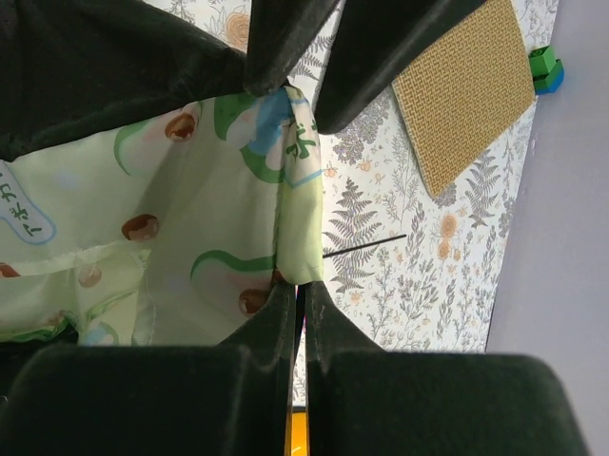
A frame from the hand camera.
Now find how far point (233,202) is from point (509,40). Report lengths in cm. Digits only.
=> 70.4
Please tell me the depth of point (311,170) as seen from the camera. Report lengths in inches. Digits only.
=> 4.6
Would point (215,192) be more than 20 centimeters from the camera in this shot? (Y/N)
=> N.
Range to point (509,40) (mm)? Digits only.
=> 634
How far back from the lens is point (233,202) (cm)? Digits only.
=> 13.3
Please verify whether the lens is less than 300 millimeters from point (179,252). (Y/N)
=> Y.
